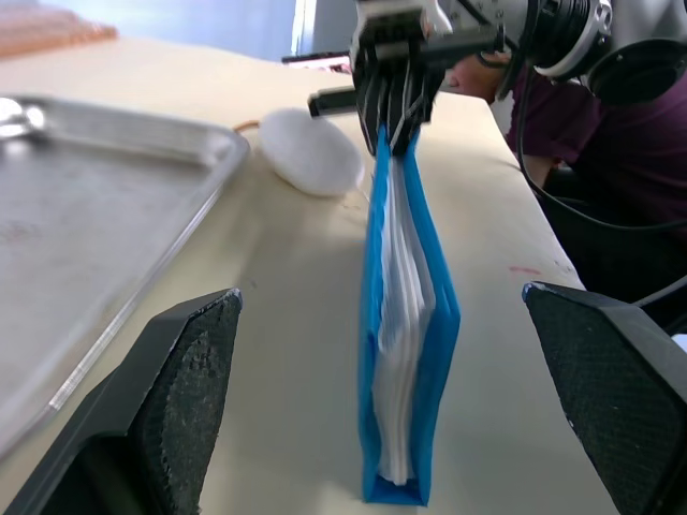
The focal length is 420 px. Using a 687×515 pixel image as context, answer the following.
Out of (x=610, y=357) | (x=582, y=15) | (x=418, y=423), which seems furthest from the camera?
(x=582, y=15)

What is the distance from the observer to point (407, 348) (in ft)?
0.389

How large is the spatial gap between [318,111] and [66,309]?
177 millimetres

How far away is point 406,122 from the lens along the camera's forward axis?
0.690 feet

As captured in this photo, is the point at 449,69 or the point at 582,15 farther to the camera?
the point at 582,15

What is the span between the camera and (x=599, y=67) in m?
0.308

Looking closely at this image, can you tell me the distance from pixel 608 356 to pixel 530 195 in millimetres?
326

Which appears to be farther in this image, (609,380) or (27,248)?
(27,248)

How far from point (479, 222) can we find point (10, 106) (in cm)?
37.7

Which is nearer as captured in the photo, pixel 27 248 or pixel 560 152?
pixel 27 248

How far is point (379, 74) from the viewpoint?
0.233 meters

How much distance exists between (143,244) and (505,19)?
268 mm

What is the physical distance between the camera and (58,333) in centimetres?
18.0

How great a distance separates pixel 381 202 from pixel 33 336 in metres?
0.158

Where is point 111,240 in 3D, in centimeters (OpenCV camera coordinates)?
(-13.5, -0.9, 23.9)

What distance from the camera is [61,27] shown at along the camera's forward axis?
596mm

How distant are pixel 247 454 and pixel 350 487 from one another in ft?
0.123

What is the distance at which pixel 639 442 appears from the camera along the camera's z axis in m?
0.064

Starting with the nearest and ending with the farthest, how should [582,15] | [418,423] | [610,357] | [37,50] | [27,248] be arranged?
[610,357]
[418,423]
[27,248]
[582,15]
[37,50]

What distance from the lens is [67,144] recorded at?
1.100ft

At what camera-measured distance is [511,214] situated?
0.335 m

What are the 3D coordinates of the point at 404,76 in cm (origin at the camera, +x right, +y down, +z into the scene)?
(3.1, -9.8, 23.0)

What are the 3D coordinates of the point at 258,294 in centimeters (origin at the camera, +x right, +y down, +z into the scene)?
(-4.5, 1.9, 21.4)
